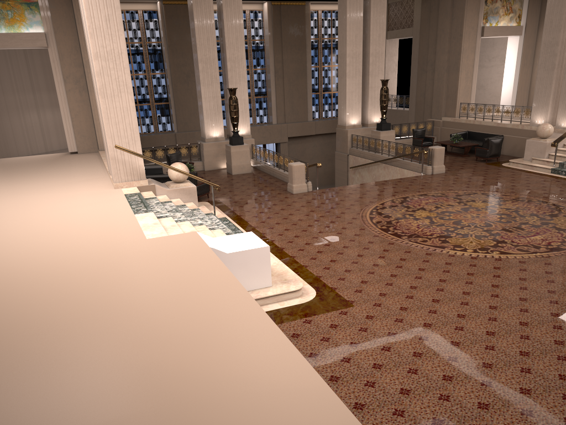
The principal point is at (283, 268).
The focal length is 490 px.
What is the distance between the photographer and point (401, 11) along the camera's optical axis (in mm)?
22821

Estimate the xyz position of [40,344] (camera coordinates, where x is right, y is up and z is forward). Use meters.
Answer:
(-2.28, -0.71, 4.57)

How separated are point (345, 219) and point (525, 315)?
5.28 m

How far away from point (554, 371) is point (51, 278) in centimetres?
607

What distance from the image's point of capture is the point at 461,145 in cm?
1792

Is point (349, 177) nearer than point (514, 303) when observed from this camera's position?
No

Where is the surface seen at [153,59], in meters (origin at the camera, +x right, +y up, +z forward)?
(-6.04, 9.76, 22.77)

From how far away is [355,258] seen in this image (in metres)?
8.94

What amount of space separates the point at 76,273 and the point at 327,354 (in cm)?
335

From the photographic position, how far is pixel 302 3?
23.9m

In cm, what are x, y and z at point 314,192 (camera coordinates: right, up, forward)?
(89, 217, 1391)

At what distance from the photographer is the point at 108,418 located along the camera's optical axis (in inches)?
139

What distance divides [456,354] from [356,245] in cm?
408

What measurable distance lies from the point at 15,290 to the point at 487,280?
675cm

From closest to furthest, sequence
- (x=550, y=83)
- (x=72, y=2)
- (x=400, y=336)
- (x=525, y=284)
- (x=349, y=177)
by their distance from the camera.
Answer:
(x=400, y=336)
(x=525, y=284)
(x=72, y=2)
(x=550, y=83)
(x=349, y=177)

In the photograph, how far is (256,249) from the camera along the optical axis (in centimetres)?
729

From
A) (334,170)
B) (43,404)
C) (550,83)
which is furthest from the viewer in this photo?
(334,170)

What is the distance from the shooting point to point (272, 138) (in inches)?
993

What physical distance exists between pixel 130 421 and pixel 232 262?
392cm

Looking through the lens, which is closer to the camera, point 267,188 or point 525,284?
point 525,284

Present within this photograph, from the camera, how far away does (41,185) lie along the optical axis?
37.9 feet

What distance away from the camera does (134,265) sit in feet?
20.9

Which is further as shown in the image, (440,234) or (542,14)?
(542,14)
